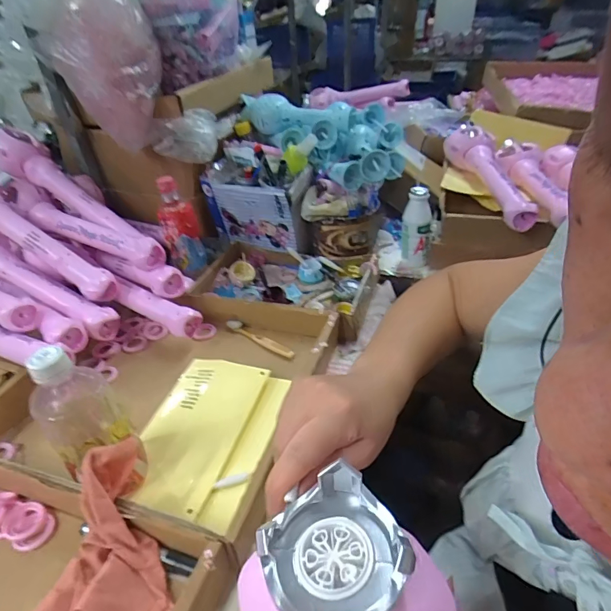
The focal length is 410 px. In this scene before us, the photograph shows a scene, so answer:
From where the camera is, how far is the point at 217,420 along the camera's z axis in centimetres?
51.4

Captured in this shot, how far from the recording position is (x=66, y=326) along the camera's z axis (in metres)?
0.56

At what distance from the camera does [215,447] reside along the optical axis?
48.7cm

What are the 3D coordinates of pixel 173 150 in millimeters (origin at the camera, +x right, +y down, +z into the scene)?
(-225, -264, 705)

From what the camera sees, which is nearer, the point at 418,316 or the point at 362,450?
the point at 362,450

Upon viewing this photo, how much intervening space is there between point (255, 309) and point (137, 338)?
0.20 meters

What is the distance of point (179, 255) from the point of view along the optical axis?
2.362ft

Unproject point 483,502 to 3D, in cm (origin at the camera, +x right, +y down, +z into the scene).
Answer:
(12.9, 14.4, 30.0)

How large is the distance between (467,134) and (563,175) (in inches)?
8.30

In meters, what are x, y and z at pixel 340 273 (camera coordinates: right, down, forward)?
(0.065, -0.060, 0.764)

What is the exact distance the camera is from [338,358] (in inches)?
23.58

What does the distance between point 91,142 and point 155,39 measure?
0.24 m

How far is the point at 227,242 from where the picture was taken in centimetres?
83.4

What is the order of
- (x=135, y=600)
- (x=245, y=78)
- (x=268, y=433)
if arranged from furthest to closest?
1. (x=245, y=78)
2. (x=268, y=433)
3. (x=135, y=600)

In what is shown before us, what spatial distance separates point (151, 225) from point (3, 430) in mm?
425

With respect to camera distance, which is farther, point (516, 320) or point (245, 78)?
point (245, 78)

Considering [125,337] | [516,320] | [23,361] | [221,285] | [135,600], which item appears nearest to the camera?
[516,320]

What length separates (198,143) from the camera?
69.8cm

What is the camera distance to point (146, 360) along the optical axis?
623mm

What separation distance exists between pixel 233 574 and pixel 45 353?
253 mm

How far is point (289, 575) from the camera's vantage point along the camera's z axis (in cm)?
18.9

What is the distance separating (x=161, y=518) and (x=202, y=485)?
8.0 centimetres

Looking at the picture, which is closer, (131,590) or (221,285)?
(131,590)
